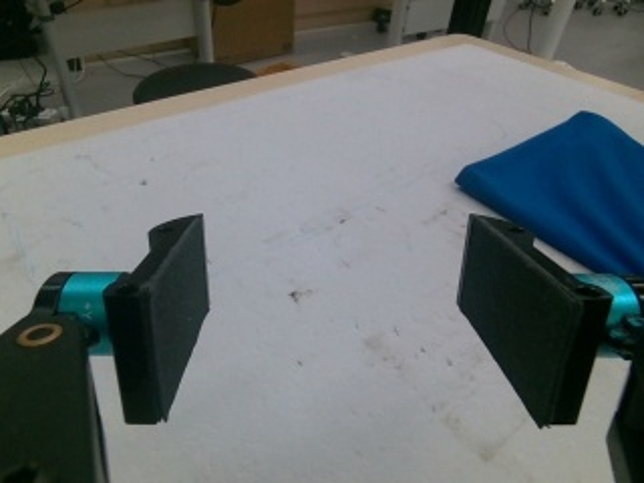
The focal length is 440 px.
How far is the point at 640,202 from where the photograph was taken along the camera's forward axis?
0.343 metres

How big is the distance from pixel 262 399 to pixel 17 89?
202.7cm

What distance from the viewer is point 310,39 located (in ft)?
8.506

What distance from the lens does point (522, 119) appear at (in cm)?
45.4

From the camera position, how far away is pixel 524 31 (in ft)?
8.685

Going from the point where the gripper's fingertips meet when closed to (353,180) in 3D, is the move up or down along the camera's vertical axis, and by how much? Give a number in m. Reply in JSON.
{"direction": "up", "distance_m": 0.050}

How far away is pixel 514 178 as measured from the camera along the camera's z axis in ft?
1.138

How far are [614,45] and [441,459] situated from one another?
339.0cm

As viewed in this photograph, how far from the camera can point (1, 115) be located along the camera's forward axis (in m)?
1.392

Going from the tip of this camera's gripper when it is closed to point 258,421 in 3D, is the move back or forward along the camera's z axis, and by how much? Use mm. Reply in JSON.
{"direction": "forward", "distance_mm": 79}

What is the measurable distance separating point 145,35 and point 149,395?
73.59 inches

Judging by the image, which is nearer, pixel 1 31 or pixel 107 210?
pixel 107 210

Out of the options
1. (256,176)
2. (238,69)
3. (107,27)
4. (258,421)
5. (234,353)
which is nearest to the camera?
(258,421)

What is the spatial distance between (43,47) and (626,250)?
193.1cm

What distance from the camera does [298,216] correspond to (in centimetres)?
30.3

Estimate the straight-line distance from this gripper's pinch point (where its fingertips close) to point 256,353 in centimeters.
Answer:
12.4

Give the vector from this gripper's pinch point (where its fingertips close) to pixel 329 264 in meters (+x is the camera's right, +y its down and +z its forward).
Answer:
(0.001, 0.012, 0.158)

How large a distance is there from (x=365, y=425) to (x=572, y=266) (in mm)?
178

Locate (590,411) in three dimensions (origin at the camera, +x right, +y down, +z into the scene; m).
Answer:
(0.126, 0.080, 0.211)

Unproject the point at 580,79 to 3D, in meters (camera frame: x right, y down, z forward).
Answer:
(0.319, -0.201, 0.557)

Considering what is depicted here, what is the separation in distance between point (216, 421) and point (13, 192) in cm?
23.6

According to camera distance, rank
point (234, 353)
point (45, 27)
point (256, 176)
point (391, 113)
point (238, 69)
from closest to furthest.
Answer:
point (234, 353), point (256, 176), point (391, 113), point (238, 69), point (45, 27)

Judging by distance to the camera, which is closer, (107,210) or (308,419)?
(308,419)

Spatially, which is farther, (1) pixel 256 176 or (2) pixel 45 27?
(2) pixel 45 27

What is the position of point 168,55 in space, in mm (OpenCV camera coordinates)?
(-803, -970, 2222)

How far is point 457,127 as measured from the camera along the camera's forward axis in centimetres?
42.7

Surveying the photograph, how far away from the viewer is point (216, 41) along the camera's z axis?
2147mm
